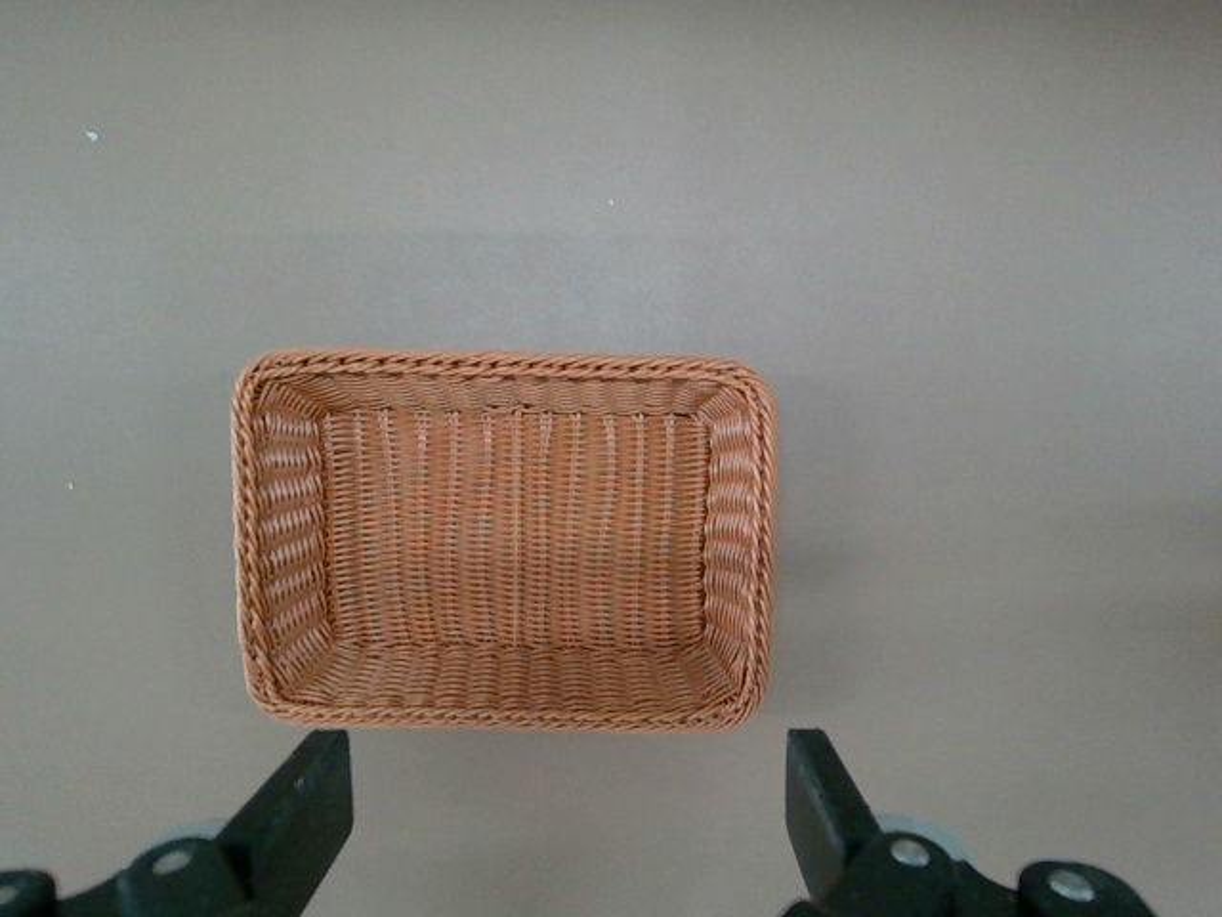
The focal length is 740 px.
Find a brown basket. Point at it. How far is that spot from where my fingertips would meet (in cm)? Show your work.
Where the fingertips would meet: at (570, 746), depth ≈ 16.4 cm
Brown basket: at (489, 539), depth ≈ 52.7 cm
Ahead = object depth − fingertip depth = 52.7 − 16.4 = 36.3 cm
Right of the fingertips ≈ -8.0 cm
Down from the fingertips ≈ -1.1 cm
Straight-line distance = √(ahead² + right² + down²) = √(36.3² + (-8.0)² + (-1.1)²) = 37.2 cm
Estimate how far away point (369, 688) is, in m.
0.50
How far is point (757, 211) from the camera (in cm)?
51.2
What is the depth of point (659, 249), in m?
0.51
